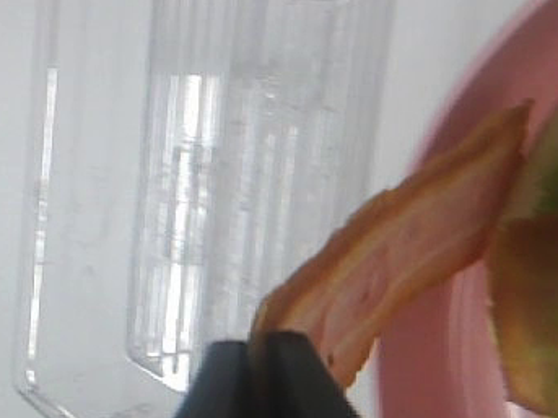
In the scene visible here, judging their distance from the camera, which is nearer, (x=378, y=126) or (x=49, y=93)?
(x=378, y=126)

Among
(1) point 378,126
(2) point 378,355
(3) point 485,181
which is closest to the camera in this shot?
(3) point 485,181

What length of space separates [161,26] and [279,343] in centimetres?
25.9

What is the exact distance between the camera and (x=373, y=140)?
0.856 ft

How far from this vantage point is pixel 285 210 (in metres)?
0.291

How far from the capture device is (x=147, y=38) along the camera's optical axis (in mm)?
358

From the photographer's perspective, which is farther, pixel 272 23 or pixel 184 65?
pixel 184 65

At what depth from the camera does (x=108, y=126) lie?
1.257 ft

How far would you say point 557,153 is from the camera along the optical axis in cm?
18.4

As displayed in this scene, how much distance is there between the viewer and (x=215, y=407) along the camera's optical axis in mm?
95

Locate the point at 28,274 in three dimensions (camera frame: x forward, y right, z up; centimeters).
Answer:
(36.5, -11.3, -2.9)

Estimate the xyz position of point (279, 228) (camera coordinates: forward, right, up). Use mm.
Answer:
(293, 0, -7)

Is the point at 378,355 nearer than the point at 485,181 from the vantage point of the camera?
No

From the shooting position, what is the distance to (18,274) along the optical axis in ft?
1.546

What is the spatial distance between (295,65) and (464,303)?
108mm

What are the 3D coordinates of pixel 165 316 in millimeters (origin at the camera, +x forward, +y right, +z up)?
(351, -49, -46)

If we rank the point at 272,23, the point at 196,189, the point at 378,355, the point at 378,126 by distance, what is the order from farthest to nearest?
the point at 196,189 > the point at 272,23 > the point at 378,126 > the point at 378,355

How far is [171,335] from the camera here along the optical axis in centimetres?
34.8

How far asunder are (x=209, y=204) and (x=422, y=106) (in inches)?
4.21

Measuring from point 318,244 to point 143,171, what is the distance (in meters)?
0.114

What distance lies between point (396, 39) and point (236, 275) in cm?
11.1

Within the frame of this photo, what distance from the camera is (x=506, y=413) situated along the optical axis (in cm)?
21.9
